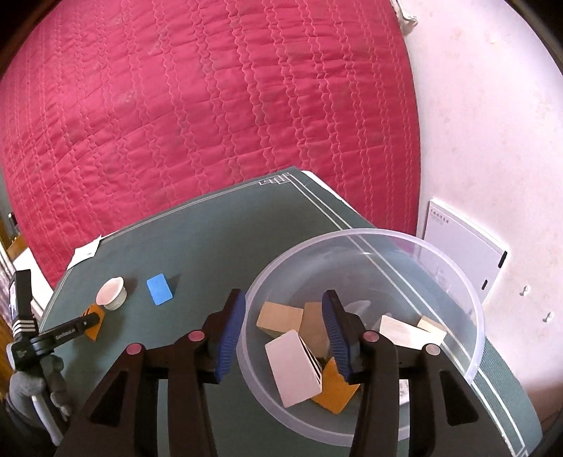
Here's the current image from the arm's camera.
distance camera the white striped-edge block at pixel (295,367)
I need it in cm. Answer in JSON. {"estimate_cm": 13.7}
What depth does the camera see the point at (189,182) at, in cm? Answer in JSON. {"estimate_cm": 55.2}
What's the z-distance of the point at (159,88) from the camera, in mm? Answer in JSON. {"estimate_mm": 396}
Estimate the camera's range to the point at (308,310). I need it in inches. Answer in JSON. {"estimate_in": 7.7}
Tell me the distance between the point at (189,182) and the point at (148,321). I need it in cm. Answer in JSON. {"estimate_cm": 42.3}
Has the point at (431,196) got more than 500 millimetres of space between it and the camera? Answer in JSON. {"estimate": true}
